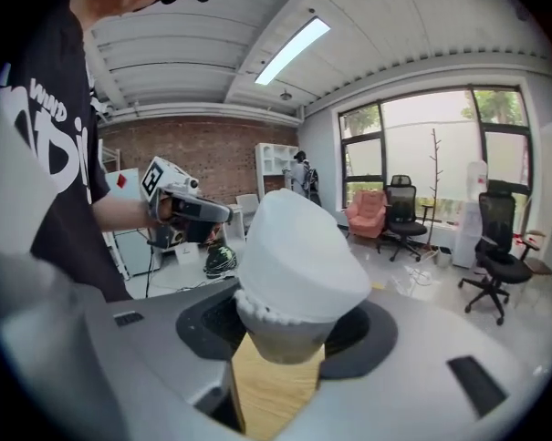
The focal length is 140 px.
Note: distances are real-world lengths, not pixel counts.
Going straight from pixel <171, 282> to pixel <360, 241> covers two hundred ninety-eight centimetres.
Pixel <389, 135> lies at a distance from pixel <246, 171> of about two hundred ninety-six centimetres.
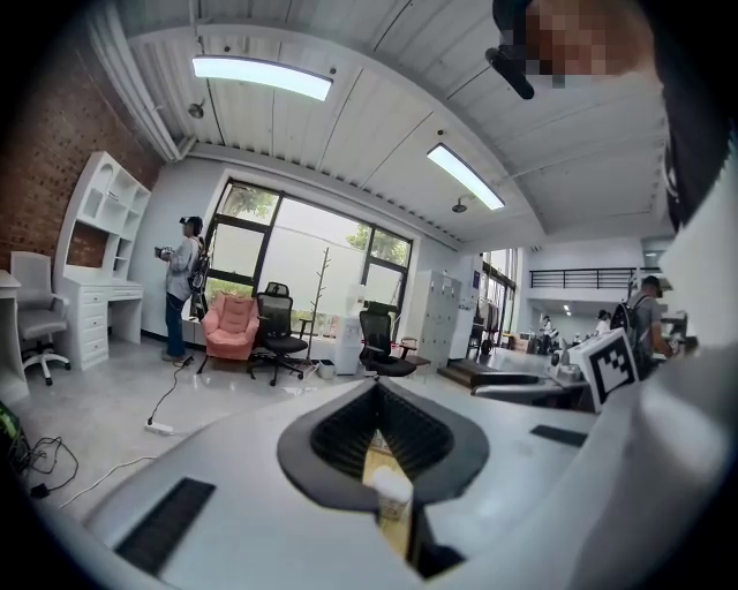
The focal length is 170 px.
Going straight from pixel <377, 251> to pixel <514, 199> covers two hundred forty-seven centimetres.
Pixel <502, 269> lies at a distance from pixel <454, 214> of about three hundred thirty-four centimetres.
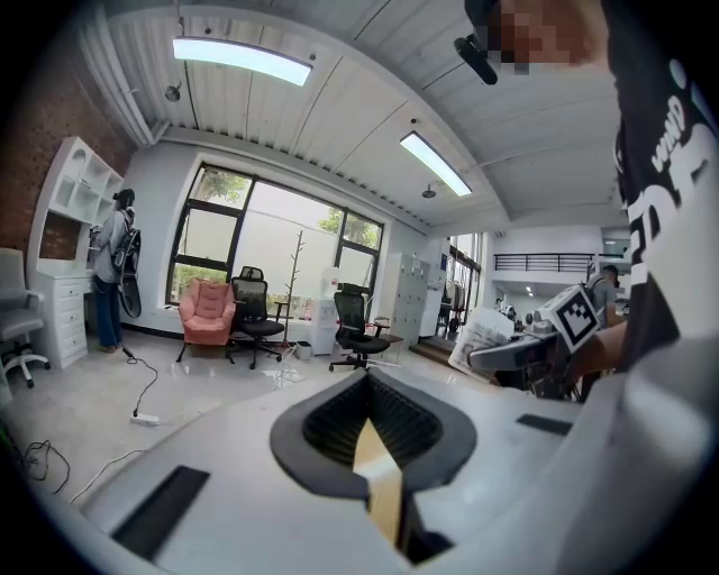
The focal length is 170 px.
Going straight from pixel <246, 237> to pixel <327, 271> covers one hundred forty-two centimetres.
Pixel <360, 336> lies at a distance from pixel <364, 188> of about two hundred sixty centimetres.
